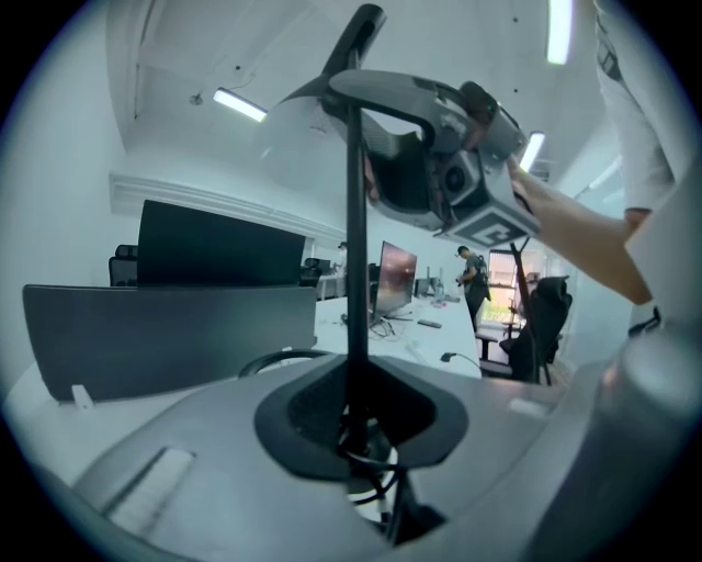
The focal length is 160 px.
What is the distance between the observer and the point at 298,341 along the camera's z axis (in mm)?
558

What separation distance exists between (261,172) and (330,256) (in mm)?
3061

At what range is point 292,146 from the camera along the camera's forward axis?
2.94 metres

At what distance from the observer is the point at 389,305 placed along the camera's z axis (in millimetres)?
927

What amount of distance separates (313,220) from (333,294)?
2.01 m

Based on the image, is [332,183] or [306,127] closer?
[306,127]

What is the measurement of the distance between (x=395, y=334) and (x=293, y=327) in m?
0.57

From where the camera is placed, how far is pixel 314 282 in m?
3.29

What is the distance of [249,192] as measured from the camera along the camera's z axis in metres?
2.72

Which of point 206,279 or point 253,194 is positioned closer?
point 206,279

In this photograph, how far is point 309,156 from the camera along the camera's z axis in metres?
3.36

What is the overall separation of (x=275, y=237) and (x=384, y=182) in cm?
63.6

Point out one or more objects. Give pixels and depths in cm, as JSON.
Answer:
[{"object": "stem", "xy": [357, 274], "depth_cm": 10.1}]

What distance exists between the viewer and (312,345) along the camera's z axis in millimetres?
610

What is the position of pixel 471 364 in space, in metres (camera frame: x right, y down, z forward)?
(0.466, 0.339, 0.518)

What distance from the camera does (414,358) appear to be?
0.61m

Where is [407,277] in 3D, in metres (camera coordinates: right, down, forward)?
(0.397, -0.007, 1.136)

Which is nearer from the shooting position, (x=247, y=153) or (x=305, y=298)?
(x=305, y=298)
